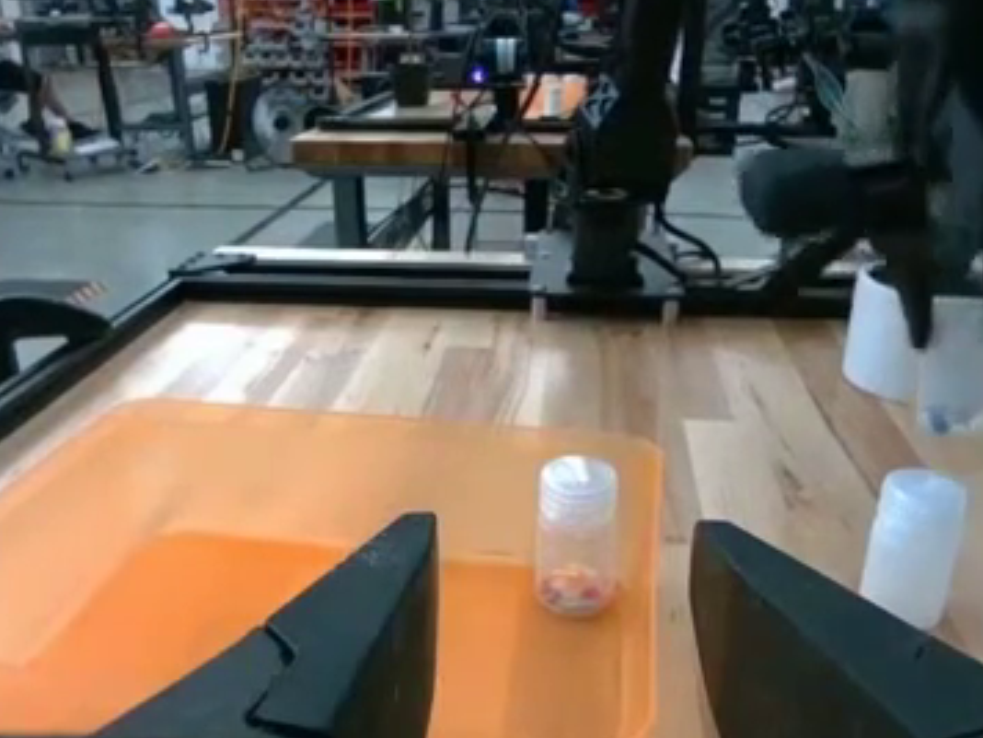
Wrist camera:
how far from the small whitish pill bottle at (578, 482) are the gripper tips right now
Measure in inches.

10.1 inches

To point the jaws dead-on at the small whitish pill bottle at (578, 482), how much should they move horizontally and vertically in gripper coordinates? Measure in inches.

right 0.9 inches, down 3.8 inches

